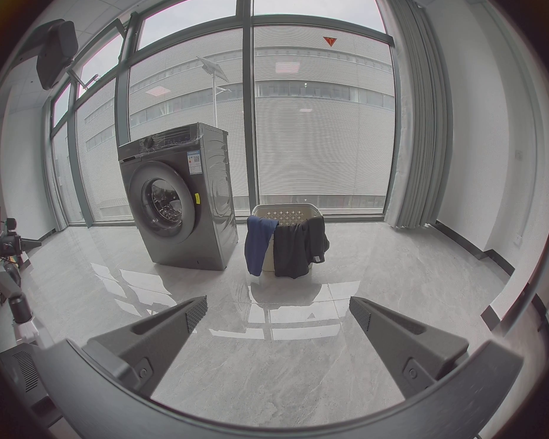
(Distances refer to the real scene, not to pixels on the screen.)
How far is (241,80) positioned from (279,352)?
6.073 feet

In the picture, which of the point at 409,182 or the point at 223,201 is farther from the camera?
the point at 409,182

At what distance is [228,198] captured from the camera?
99.6 cm

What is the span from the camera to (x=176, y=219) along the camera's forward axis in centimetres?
84.5

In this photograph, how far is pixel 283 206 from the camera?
3.259ft

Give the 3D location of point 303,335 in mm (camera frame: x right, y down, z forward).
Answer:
(120, 482, 539)

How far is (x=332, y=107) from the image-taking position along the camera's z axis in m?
1.168

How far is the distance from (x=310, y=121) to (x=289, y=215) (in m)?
0.913

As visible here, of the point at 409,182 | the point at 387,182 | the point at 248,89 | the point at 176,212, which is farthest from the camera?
the point at 387,182

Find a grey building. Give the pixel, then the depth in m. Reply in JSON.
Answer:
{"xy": [320, 129], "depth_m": 1.261}

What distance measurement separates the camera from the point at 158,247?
86.0 cm

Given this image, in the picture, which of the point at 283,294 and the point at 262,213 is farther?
the point at 262,213

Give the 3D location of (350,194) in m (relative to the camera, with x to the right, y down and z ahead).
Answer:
(0.791, -0.258, 1.509)

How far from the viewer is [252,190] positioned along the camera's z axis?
1338mm

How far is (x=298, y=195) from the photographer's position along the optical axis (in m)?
1.519

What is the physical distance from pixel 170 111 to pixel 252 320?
1850mm

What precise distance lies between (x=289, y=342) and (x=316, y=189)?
4.293ft

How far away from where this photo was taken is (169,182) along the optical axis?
658 millimetres
